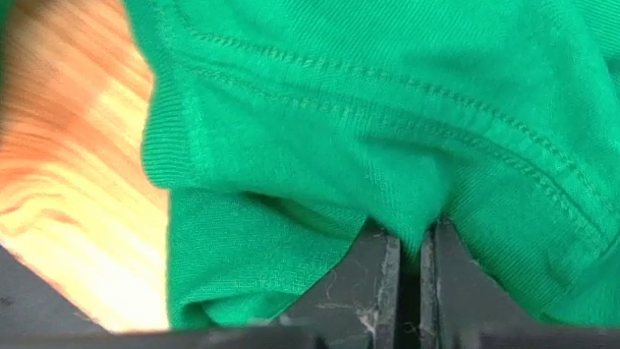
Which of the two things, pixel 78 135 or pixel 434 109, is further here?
pixel 78 135

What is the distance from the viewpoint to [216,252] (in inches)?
6.18

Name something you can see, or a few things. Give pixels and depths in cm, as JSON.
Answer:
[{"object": "green t-shirt", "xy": [388, 15], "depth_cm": 11.9}]

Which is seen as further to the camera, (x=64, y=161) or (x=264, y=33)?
(x=64, y=161)

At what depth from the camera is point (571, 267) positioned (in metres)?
0.128

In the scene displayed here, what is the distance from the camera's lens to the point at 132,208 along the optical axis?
221mm

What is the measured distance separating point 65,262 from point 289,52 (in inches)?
5.10

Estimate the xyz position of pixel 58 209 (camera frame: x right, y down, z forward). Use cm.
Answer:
(-8.1, 1.1, 22.5)

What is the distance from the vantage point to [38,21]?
9.38 inches

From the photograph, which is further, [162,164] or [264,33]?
[162,164]

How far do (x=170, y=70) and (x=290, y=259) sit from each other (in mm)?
52

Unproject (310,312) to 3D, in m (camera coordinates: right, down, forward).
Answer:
(0.001, 0.019, 0.091)

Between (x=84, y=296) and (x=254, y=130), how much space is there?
10.7cm

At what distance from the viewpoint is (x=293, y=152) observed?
13.9cm

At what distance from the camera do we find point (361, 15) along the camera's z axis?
0.122m

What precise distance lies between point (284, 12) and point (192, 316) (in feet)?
0.259

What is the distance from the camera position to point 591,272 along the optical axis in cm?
13.0

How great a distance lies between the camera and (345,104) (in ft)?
0.403
